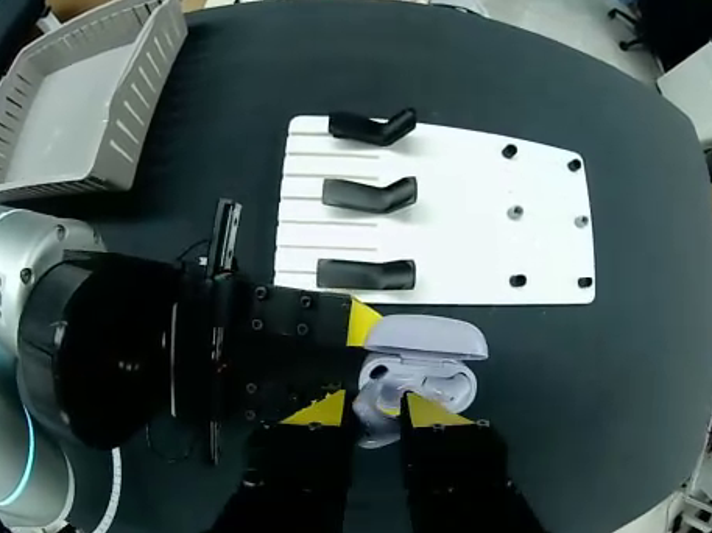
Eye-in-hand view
So how far away from us is point 222,25 in this picture?

around 29.1 centimetres

So how far away from us is point 578,324 in this picture?

around 26.7 centimetres

So how far away from us is point 313,312 in this picture?

around 13.7 centimetres

So how far away from us is point 446,162 in this picture?

around 26.9 centimetres

So how far away from us is point 504,123 in this picture?

around 28.6 centimetres

So how far away from us is point 250,429 in this picture?

around 24.9 centimetres

Depth reading at point 413,388?

around 12.7 centimetres

